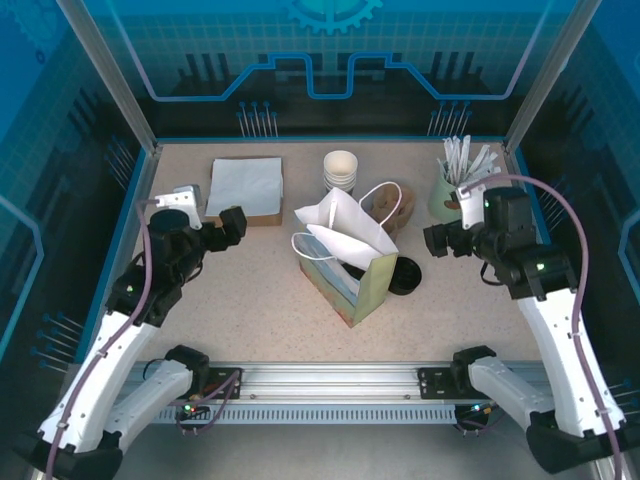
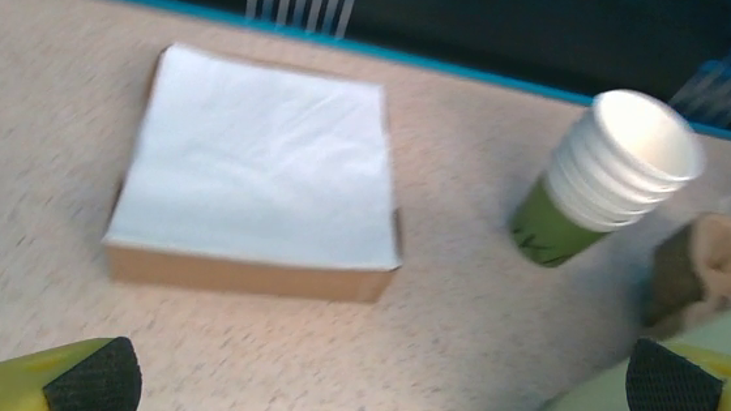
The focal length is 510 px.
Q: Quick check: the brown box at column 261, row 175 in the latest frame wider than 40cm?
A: no
